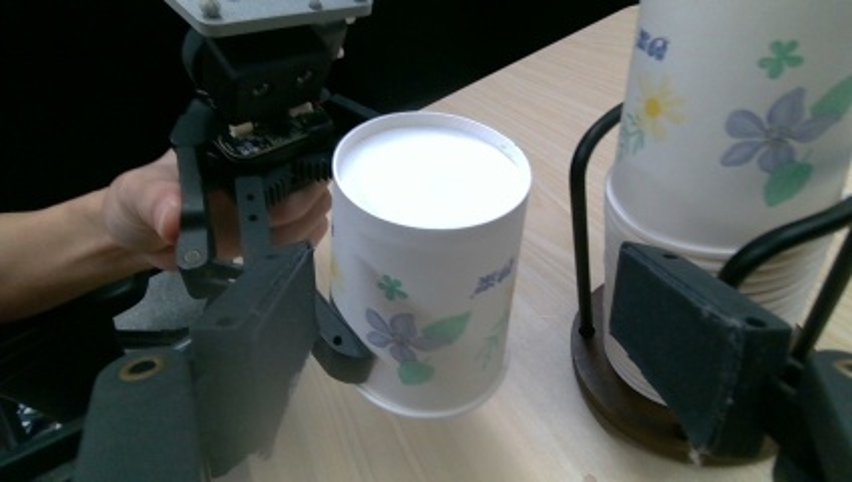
Q: Distance of the white paper cup at 433,175 from the lens?
A: 12 cm
Q: Jaw opening for the white paper cup at 433,175?
A: 5 cm
Q: Tell me the actual length of the white paper cup at 433,175.
A: 10 cm
